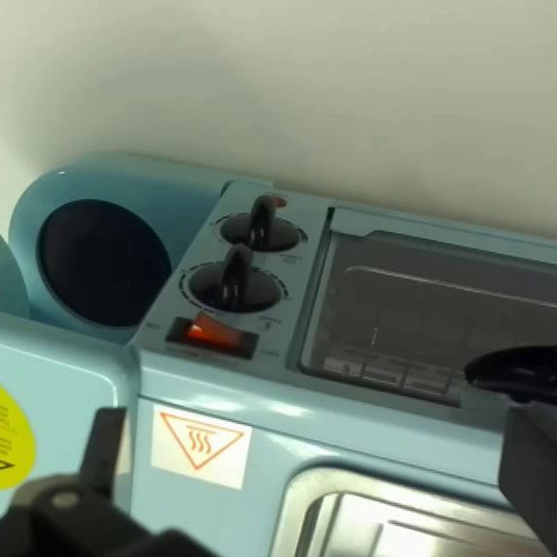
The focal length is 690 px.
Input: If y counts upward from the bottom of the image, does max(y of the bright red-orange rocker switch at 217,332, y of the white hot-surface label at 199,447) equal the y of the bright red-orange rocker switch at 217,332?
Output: yes
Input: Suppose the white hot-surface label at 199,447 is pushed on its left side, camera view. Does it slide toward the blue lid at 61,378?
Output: no
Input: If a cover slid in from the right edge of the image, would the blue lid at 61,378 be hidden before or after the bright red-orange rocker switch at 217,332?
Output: after
